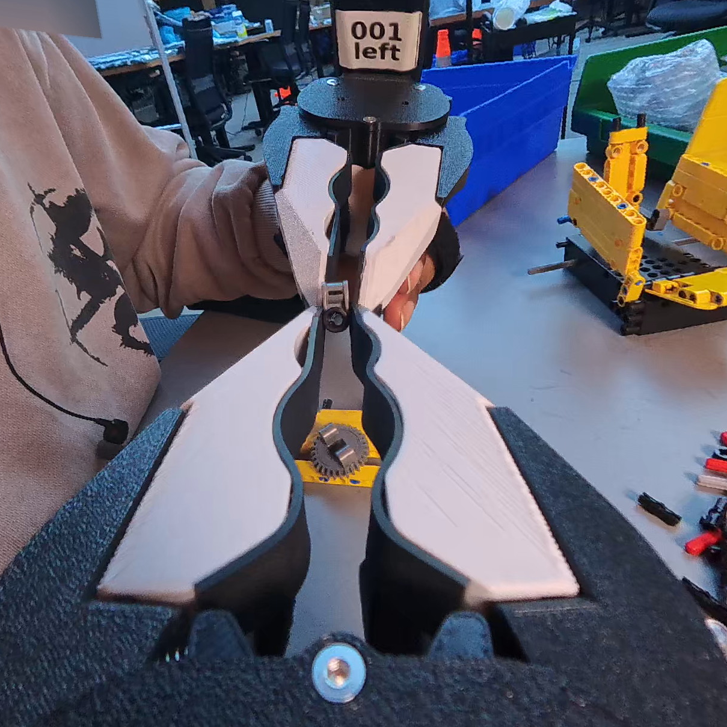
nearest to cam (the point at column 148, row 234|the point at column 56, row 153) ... the point at column 56, row 153
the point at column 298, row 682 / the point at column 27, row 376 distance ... 0.241 m
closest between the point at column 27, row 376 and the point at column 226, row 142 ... the point at column 27, row 376
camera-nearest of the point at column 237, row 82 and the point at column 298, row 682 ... the point at column 298, row 682
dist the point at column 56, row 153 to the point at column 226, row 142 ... 4.025 m
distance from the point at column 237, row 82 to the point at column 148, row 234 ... 5.146 m
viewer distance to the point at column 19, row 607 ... 0.060 m
